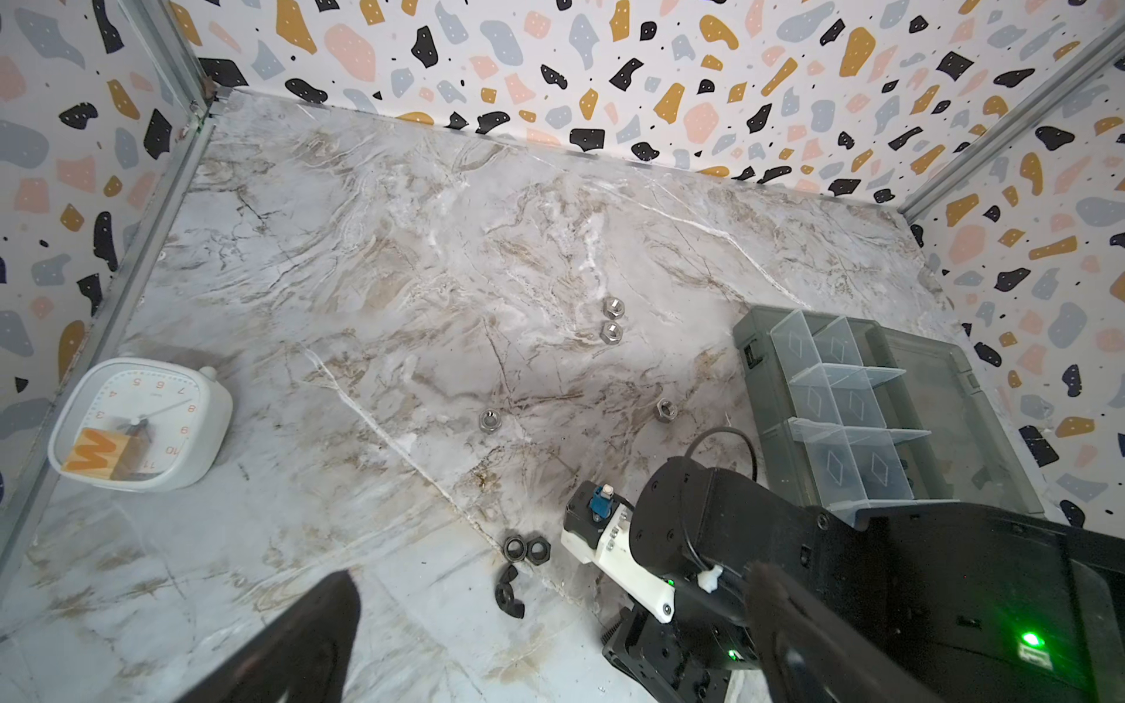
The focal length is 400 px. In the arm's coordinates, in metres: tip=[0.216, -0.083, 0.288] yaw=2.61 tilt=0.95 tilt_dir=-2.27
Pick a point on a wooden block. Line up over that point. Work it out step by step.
Wooden block: pixel (100, 456)
Spot straight below the gripper: (477, 589)
Gap right in the image ~ -0.271 m
Gap up in the image ~ 0.083 m
Image right, in the arm's axes = (cos(yaw), sin(yaw)) = (cos(2.61), sin(2.61)) = (-0.862, 0.507)
Image up, in the arm's axes = (-sin(yaw), cos(yaw)) = (-0.507, -0.862)
Move = gap right * image right + gap up * image up = -0.271 * (-0.862, 0.507) + 0.083 * (-0.507, -0.862) = (0.192, -0.209) m
Goal = tip + move = (0.216, -0.083) + (0.192, -0.209) = (0.408, -0.292) m
Distance to move = sqrt(0.192**2 + (-0.209)**2) = 0.284 m
Lined up before moving (within 0.02 m)? 0.284 >= 0.02, so no
